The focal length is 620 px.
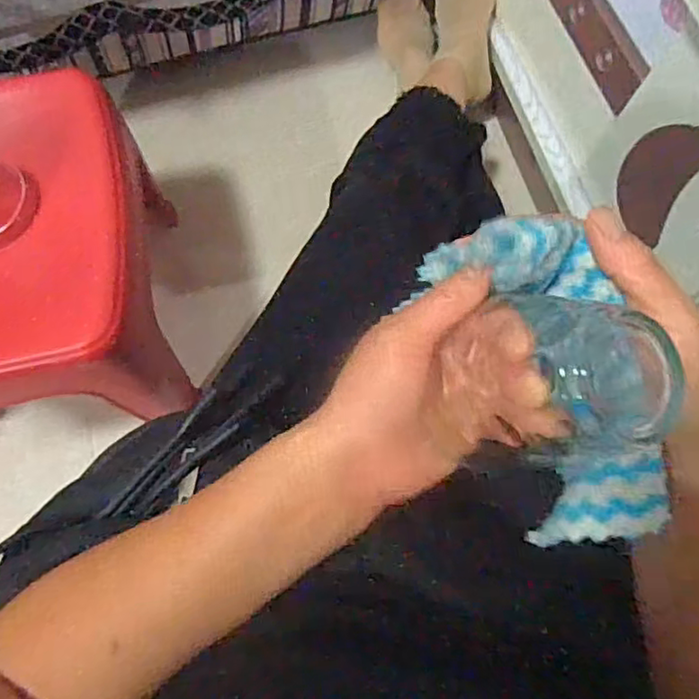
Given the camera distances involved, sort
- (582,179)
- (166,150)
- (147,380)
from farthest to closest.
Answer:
(166,150) → (582,179) → (147,380)

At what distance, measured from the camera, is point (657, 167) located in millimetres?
673

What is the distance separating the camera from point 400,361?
0.283 metres

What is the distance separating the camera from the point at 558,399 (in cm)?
28.4

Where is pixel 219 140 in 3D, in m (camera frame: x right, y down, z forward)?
(-0.200, -0.322, 0.906)

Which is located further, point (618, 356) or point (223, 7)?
point (223, 7)

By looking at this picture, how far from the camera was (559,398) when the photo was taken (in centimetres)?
28.4

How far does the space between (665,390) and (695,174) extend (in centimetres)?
46.8

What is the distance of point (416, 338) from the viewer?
0.928 ft

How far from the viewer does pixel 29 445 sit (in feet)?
2.506

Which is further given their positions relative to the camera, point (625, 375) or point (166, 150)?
point (166, 150)

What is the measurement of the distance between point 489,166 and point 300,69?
1.094 feet

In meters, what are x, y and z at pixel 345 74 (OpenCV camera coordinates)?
(-0.007, -0.423, 0.911)

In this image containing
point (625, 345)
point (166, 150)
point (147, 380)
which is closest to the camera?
point (625, 345)

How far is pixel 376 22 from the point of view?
89.7 cm

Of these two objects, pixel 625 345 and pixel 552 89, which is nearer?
pixel 625 345

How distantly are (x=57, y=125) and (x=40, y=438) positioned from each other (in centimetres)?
41.8

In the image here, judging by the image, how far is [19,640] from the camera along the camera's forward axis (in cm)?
28.3

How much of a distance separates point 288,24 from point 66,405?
634mm

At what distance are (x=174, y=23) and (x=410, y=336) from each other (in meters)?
0.744

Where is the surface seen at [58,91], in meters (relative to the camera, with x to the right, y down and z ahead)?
(-0.274, -0.243, 0.530)

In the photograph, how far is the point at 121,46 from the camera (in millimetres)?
793
